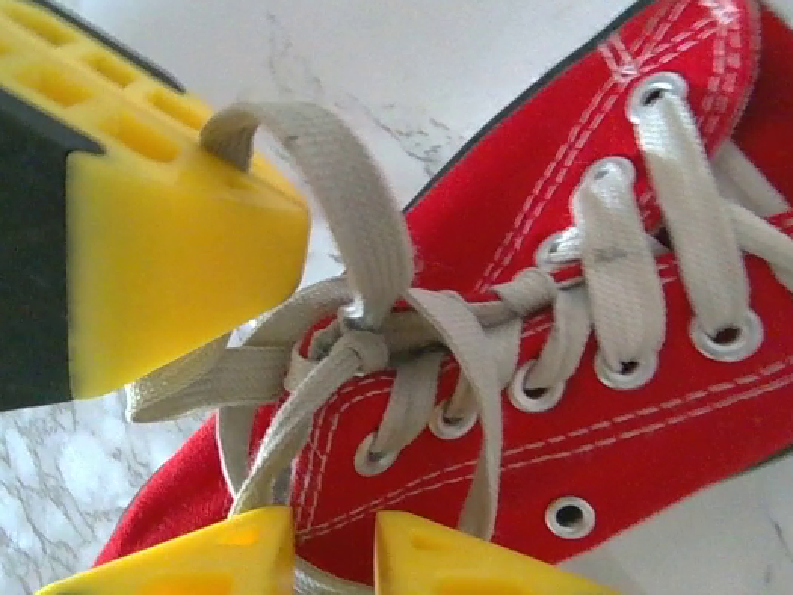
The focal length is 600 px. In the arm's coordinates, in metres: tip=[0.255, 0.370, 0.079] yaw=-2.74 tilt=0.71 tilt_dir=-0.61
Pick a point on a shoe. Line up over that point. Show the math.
Shoe: pixel (595, 351)
Going straight down, the gripper lands at: (357, 529)
Offset right in the image ~ 0.039 m
Offset up in the image ~ 0.030 m
Image right, in the arm's axes = (cos(yaw), sin(yaw)) = (cos(-2.74), sin(-2.74)) = (-0.920, -0.391)
Image up, in the arm's axes = (-sin(yaw), cos(yaw)) = (0.391, -0.920)
Move = offset right * image right + offset up * image up = 0.039 * (-0.920, -0.391) + 0.030 * (0.391, -0.920) = (-0.024, -0.043) m
Target = tip + move = (0.255, 0.370) + (-0.024, -0.043) = (0.231, 0.327) m
Length of the move = sqrt((-0.024)**2 + (-0.043)**2) = 0.049 m
Lined up already (within 0.02 m)? 0.049 >= 0.02, so no
